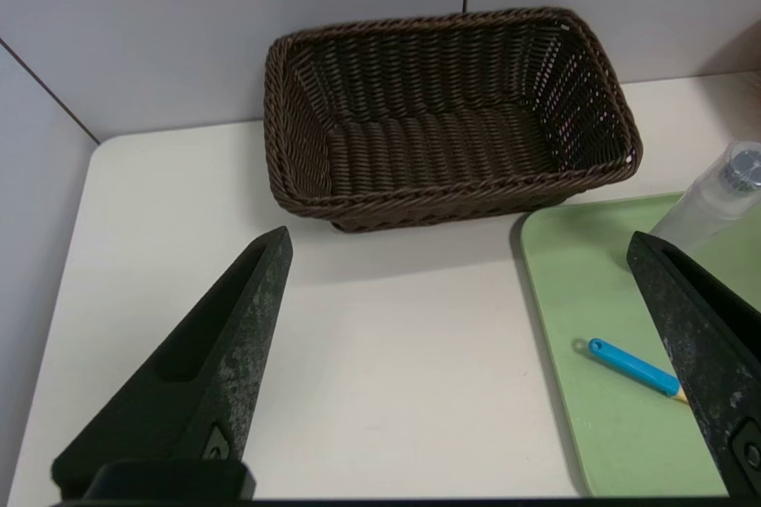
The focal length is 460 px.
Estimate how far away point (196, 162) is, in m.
0.48
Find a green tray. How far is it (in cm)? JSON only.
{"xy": [636, 434], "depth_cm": 35.6}
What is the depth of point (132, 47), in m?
0.41
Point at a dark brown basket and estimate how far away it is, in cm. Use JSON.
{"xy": [451, 117], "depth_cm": 49.6}
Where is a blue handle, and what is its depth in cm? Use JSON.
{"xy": [617, 358], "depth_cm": 36.5}
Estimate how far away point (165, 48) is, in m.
0.42
